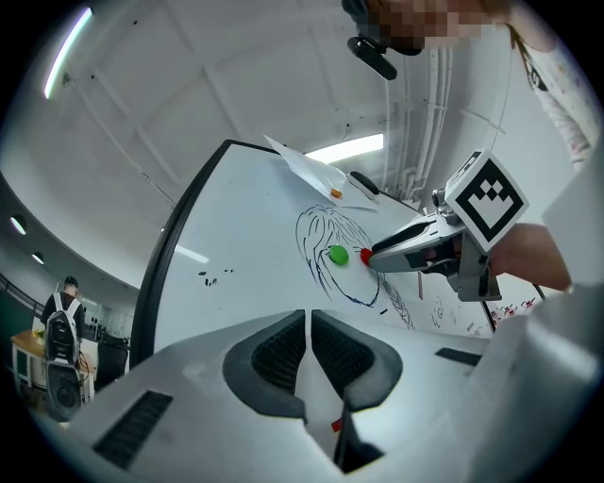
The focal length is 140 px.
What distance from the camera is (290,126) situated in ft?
5.69

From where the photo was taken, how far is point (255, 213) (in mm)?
181

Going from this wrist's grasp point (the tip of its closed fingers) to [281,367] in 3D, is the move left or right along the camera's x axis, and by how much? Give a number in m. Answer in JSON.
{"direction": "left", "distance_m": 0.022}

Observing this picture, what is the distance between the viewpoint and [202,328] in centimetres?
8.4

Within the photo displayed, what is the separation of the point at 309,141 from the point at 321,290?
94.68 inches

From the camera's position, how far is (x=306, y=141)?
1.93 m

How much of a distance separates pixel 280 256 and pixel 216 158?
245 mm

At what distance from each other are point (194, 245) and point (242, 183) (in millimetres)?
134

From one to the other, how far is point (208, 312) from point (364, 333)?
113mm

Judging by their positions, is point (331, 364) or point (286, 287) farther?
point (286, 287)

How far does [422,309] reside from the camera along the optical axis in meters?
0.19

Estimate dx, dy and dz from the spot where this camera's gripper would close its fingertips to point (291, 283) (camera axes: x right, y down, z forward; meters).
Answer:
(-0.022, -0.011, 0.030)

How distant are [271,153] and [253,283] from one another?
0.35 meters

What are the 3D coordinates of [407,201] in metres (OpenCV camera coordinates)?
(1.938, -0.768, 2.308)

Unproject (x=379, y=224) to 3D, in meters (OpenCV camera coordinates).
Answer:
(0.183, -0.044, 0.322)

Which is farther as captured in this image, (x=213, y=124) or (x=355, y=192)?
(x=213, y=124)

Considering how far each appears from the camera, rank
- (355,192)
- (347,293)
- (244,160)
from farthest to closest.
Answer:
(355,192) → (244,160) → (347,293)

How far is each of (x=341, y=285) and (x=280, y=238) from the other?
93 mm

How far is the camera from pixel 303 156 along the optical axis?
358mm

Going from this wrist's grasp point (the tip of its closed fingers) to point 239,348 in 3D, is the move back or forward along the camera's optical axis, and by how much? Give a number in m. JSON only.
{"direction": "back", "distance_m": 0.054}

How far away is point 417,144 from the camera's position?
1.59 m

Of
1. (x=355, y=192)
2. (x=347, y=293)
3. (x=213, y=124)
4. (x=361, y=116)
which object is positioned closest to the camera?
(x=347, y=293)

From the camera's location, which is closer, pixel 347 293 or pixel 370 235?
pixel 347 293

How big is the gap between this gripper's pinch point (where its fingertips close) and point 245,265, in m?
0.07

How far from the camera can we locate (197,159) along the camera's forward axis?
178.6 cm

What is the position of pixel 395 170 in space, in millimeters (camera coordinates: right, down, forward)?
(1647, -1299, 2164)

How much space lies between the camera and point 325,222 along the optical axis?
232 millimetres
